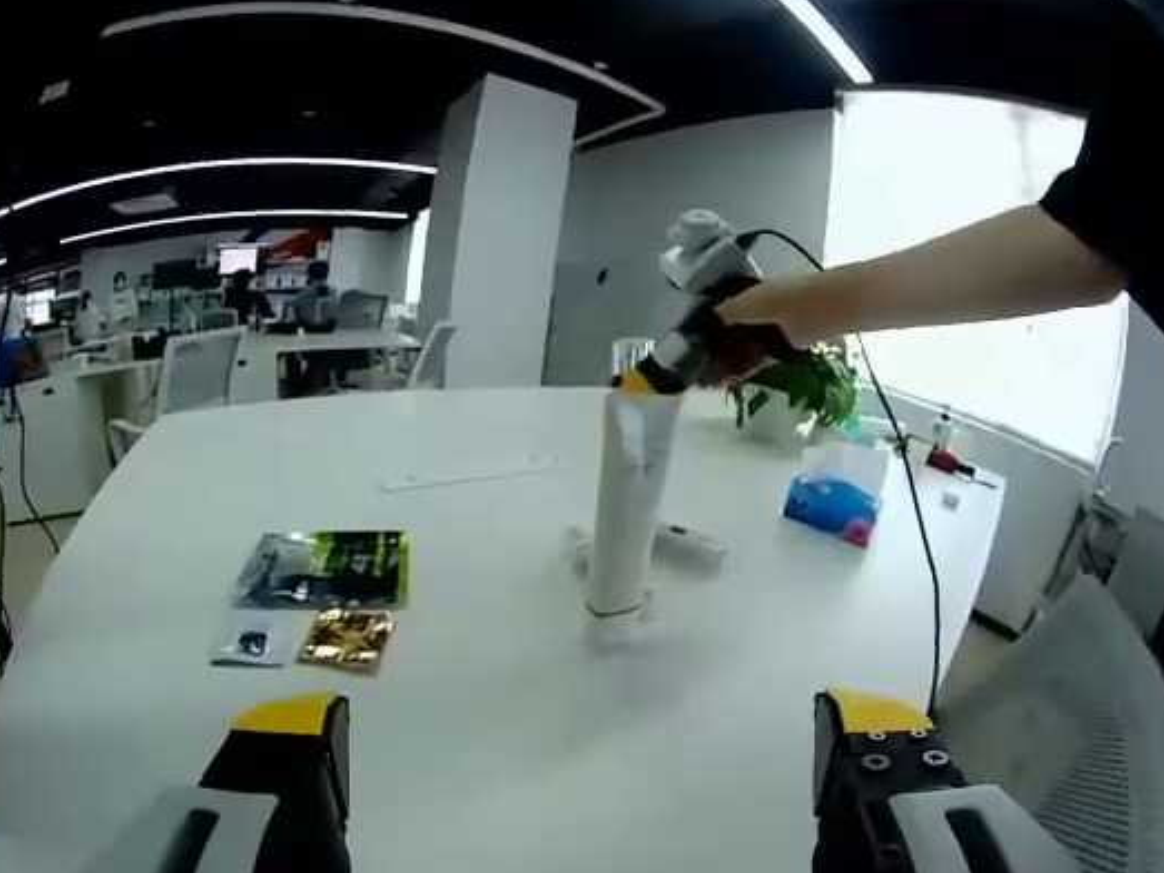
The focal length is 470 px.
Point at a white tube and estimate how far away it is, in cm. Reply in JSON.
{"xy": [637, 424], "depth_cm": 28.4}
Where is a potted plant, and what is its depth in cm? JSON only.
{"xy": [806, 386], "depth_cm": 94.5}
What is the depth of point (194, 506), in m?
0.422
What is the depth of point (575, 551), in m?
0.466
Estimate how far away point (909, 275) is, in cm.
25.9
